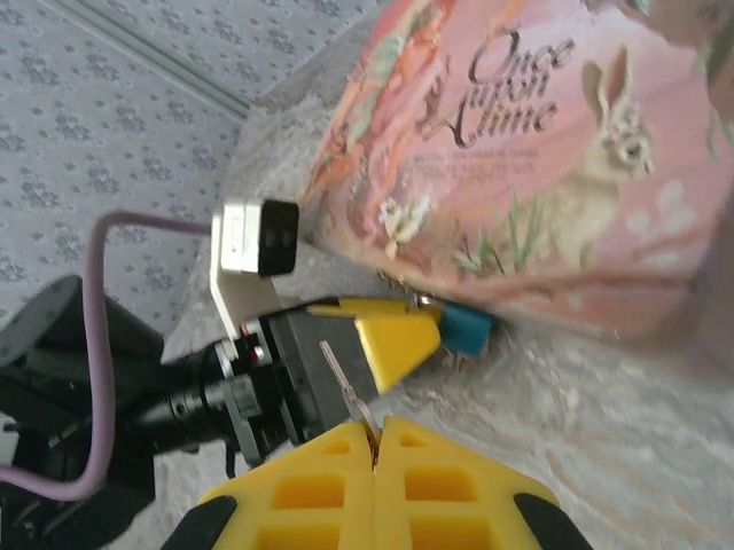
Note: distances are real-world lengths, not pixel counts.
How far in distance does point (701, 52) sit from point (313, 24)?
597 millimetres

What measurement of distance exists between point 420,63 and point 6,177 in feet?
2.113

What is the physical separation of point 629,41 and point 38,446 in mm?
284

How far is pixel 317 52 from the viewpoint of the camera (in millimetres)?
664

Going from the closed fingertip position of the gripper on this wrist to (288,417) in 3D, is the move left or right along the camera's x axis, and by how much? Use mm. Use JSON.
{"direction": "left", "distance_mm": 36}

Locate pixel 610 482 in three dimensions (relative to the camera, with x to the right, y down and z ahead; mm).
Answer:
(99, 86, 183)

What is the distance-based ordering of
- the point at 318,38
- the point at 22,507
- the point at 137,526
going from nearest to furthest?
the point at 22,507, the point at 137,526, the point at 318,38

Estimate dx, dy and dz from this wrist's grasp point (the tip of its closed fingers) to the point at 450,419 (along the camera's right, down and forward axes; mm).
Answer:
(45, 47, 160)

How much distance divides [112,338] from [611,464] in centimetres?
23.2

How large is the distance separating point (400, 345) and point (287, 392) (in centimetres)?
5.4

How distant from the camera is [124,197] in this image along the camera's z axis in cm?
70.6

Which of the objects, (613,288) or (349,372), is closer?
(613,288)

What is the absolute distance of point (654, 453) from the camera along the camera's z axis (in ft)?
0.574

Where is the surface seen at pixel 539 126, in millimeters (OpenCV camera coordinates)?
(62, -54, 162)

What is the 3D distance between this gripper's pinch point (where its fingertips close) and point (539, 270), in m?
0.084

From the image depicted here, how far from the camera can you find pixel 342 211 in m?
0.253

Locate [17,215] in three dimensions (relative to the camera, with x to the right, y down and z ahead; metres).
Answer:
(-0.490, -0.082, 0.617)

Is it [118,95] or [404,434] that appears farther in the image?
[118,95]

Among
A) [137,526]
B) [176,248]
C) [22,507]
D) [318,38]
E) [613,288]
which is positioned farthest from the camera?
[176,248]

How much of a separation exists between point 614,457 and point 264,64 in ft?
2.411

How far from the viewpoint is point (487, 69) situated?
0.197 meters

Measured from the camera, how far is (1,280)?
60.0cm

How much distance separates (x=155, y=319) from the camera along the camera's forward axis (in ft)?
2.361

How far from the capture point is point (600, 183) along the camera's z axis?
0.140 m

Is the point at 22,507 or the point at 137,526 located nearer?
the point at 22,507

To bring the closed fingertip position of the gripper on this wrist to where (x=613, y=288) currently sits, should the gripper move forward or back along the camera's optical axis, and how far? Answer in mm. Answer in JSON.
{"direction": "forward", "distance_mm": 32}

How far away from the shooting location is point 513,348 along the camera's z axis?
0.782 feet
